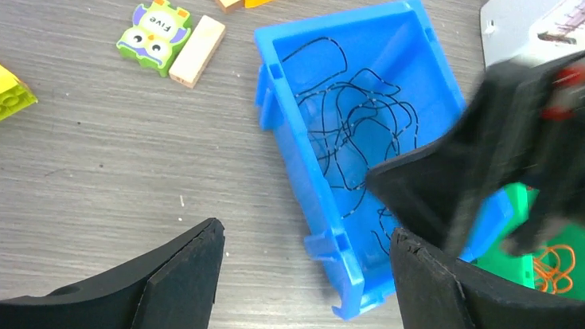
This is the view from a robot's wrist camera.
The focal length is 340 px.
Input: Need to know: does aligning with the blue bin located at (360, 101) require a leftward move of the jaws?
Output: no
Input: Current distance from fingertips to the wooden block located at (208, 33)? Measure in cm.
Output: 29 cm
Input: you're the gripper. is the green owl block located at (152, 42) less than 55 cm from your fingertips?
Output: yes
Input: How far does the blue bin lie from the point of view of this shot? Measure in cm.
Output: 38 cm
